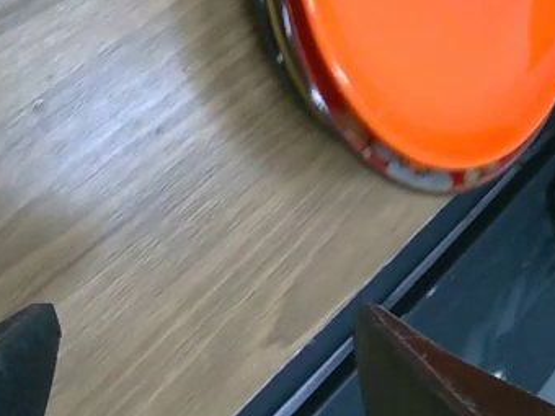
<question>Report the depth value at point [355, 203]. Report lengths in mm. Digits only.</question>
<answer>269</answer>
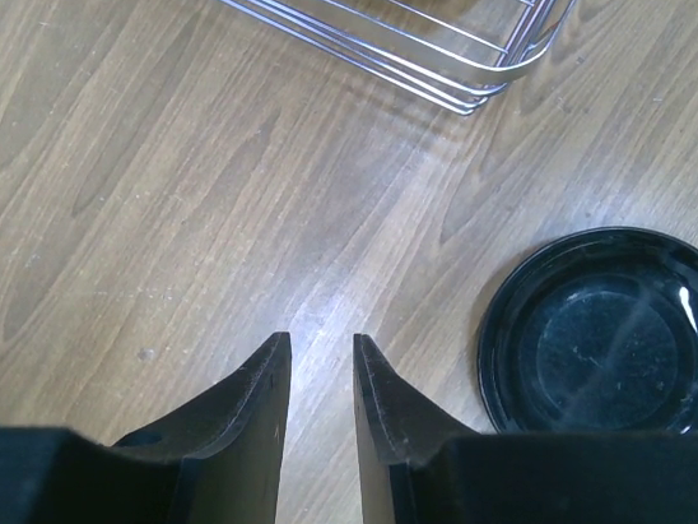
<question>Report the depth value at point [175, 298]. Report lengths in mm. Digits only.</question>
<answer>316</answer>
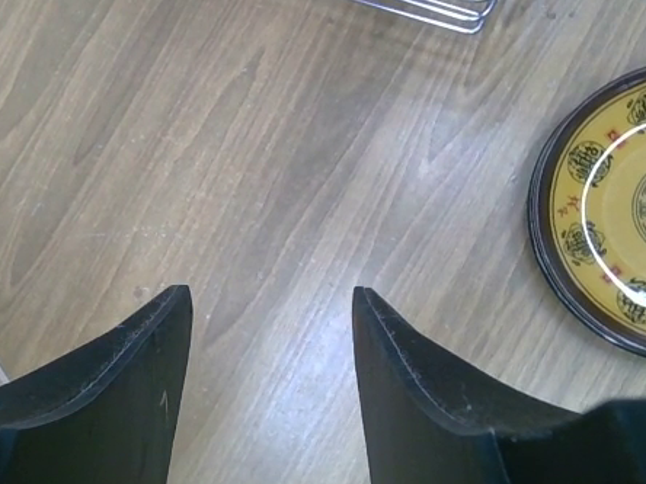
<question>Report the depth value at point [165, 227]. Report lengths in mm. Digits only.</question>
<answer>366</answer>
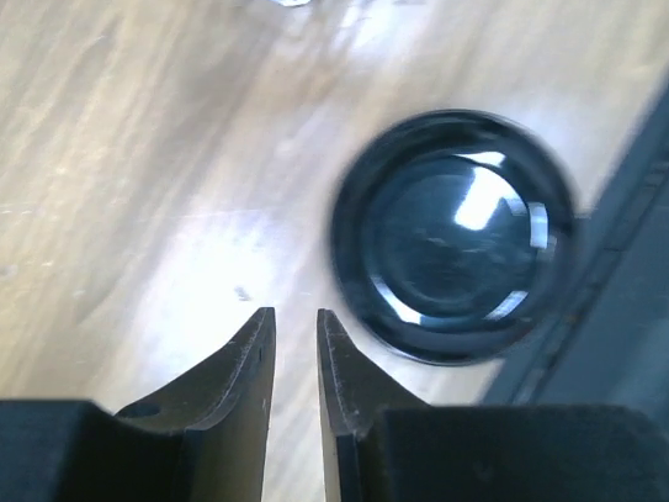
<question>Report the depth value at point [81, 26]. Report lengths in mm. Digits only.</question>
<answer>295</answer>
